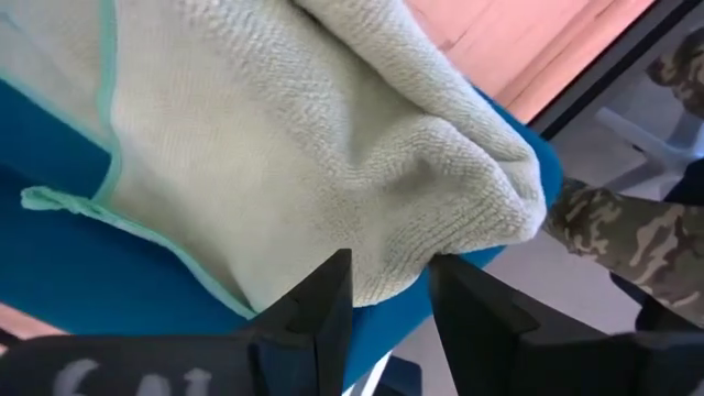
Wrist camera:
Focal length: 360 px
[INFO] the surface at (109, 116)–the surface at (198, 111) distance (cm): 5
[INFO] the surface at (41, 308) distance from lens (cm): 16
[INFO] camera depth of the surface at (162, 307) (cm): 18
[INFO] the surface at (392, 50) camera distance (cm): 12
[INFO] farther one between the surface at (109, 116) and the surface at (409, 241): surface at (109, 116)
